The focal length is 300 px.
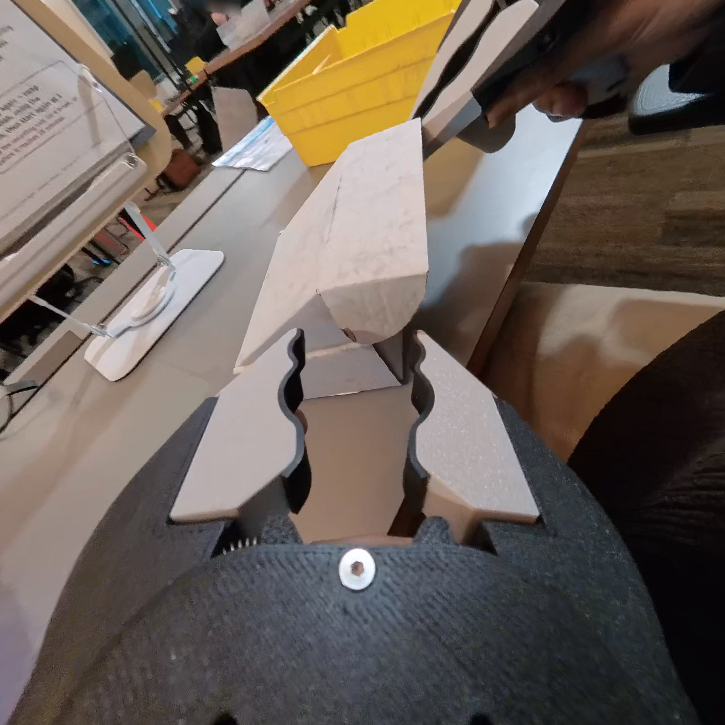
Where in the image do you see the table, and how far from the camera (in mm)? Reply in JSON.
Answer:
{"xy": [451, 219], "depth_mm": 281}

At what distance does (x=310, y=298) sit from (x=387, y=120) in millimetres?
342

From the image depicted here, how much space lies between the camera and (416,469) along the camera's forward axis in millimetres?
72

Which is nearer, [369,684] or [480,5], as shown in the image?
[369,684]

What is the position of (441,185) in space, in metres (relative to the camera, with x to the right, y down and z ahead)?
(0.082, -0.183, 0.314)

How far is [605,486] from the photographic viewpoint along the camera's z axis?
0.154 meters

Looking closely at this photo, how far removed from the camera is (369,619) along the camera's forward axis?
45 mm

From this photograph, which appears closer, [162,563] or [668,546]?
[162,563]

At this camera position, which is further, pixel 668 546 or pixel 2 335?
pixel 2 335

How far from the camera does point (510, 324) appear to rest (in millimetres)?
296

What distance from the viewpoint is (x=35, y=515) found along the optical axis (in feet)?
0.996

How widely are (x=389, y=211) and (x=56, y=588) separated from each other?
0.374 metres

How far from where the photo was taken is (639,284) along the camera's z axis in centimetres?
89.6

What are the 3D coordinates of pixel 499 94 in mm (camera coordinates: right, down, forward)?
(80, -157, 178)

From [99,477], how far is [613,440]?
417mm

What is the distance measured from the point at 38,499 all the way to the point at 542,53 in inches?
21.58

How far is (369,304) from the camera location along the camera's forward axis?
0.140 meters

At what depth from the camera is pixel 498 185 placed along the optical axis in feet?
0.914
